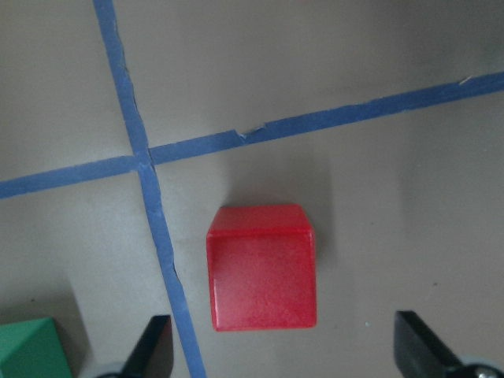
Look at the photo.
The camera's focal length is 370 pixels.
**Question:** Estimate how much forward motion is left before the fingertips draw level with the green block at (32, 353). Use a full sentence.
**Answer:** Depth-wise, along the approach, the green block at (32, 353) lies in front of the fingers by 3.9 centimetres.

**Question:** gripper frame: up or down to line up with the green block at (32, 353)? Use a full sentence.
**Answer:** For pointing at the green block at (32, 353), the required vertical shift in gripper coordinates is down.

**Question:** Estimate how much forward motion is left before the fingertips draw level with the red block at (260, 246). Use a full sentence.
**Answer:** Depth-wise, along the approach, the red block at (260, 246) lies in front of the fingers by 0.9 centimetres.

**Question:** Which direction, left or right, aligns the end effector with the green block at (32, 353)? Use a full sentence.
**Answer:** To line up with the green block at (32, 353), the gripper must shift left.

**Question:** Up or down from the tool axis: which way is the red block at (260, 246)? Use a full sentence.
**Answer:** To aim directly at the red block at (260, 246), the end effector must shift, in its own frame, up.

